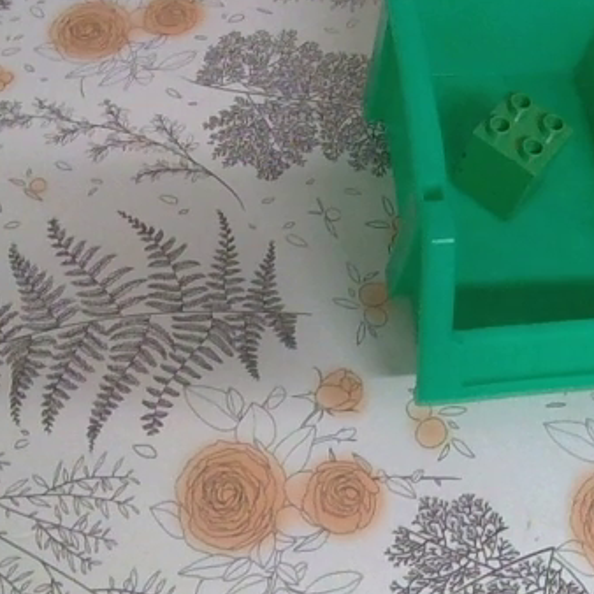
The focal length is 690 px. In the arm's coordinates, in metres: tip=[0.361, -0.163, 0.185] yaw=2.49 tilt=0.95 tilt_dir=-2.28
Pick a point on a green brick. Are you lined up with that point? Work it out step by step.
Green brick: pixel (515, 155)
Going straight down, the gripper lands at: (283, 584)
Error right in the picture ≈ 0.089 m
Error up in the picture ≈ 0.155 m
Picture right, in the arm's axes = (cos(yaw), sin(yaw)) = (cos(2.49), sin(2.49)) = (-0.795, 0.606)
Picture up, in the arm's axes = (-sin(yaw), cos(yaw)) = (-0.606, -0.795)
Move = error right · picture right + error up · picture up = 0.089 · (-0.795, 0.606) + 0.155 · (-0.606, -0.795) = (-0.165, -0.069) m
Goal = tip + move = (0.361, -0.163) + (-0.165, -0.069) = (0.196, -0.232) m
Length of the move = √((-0.165)² + (-0.069)²) = 0.179 m
Lined up (within 0.02 m)? 0.179 ≥ 0.02, so no
